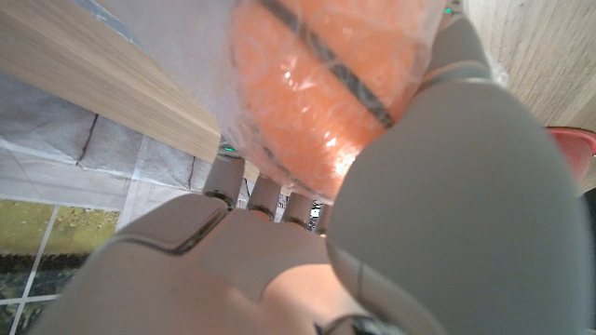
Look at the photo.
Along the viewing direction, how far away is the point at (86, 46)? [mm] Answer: 214 millimeters
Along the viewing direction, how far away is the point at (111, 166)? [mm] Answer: 376 millimeters
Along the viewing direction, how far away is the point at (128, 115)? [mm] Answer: 352 millimeters
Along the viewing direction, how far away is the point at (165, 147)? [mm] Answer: 454 millimeters
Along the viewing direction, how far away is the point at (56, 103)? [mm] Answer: 333 millimeters
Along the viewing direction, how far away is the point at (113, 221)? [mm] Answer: 368 millimeters
